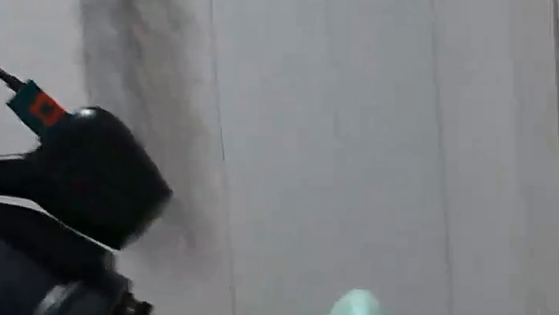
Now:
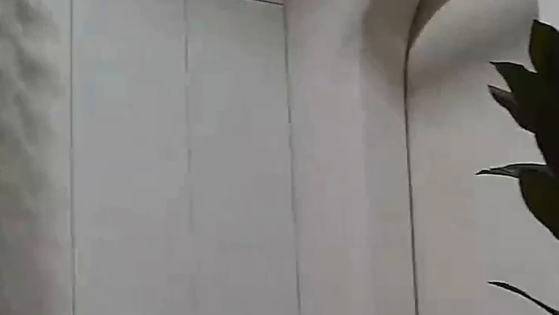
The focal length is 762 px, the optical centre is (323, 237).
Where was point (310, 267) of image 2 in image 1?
[451, 95]
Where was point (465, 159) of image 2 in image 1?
out of view
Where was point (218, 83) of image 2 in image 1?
out of view
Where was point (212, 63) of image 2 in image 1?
out of view
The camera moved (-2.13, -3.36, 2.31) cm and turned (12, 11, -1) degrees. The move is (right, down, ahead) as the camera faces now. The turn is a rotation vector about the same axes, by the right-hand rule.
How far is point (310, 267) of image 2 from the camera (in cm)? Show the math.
In image 1: (451, 95)
Lens distortion: small
Corrected for the turn = (451, 95) rotated by (-12, -11, 1) degrees = (303, 258)
Disparity in y = 258 - 267 = -9 px, too small to triangulate
Depth by eye ~ 271.4 cm
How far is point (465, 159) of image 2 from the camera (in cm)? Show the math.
In image 1: out of view, so can't triangulate
Depth by eye ~ 233.0 cm
